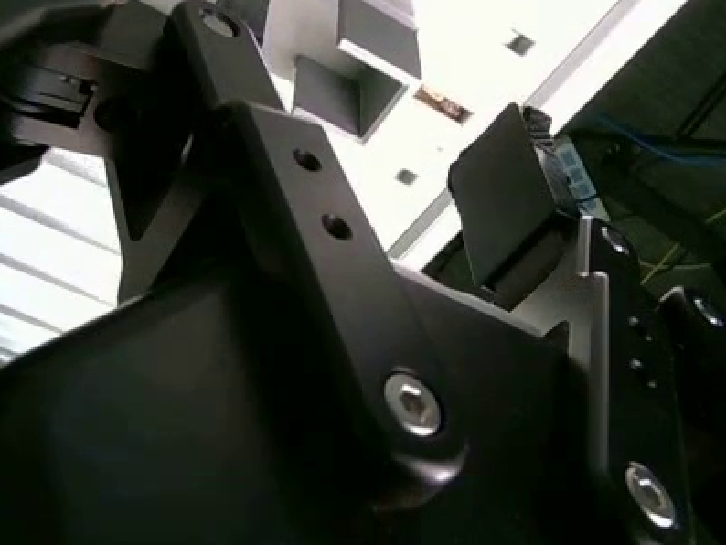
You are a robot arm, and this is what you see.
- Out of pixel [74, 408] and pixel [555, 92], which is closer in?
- Pixel [74, 408] is nearer the lens.
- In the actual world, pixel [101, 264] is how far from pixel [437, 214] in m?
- About 0.179 meters apart.
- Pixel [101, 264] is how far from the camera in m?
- It's roughly 0.382 meters from the lens.
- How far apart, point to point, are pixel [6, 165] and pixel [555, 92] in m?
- Close to 0.248 meters.
